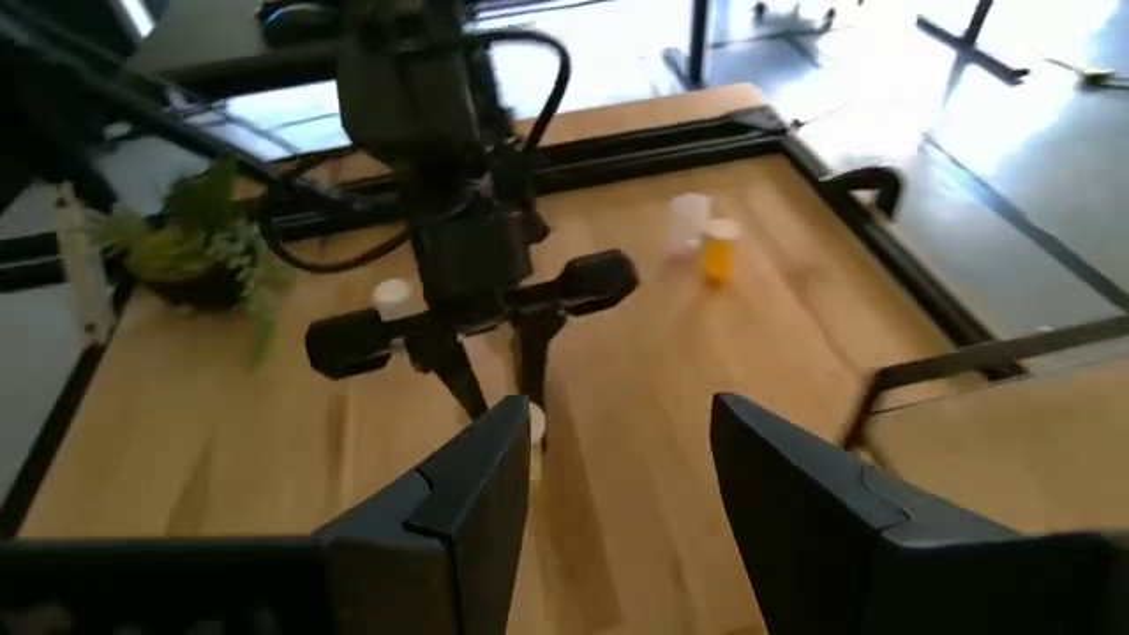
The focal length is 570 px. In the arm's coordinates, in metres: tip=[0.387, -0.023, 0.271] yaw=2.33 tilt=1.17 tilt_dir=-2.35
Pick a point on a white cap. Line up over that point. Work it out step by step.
White cap: pixel (394, 290)
Where the gripper would land: below the picture
Offset right in the picture ≈ -0.175 m
Offset up in the picture ≈ 0.286 m
Picture right, in the arm's axes = (cos(yaw), sin(yaw)) = (cos(2.33), sin(2.33)) = (-0.688, 0.725)
Picture up, in the arm's axes = (-sin(yaw), cos(yaw)) = (-0.725, -0.688)
Move = offset right × picture right + offset up × picture up = -0.175 × (-0.688, 0.725) + 0.286 × (-0.725, -0.688) = (-0.087, -0.324) m
Goal = tip + move = (0.387, -0.023) + (-0.087, -0.324) = (0.300, -0.347) m
Distance to move = √((-0.087)² + (-0.324)²) = 0.335 m
Lined up before moving (within 0.02 m)? 0.335 ≥ 0.02, so no
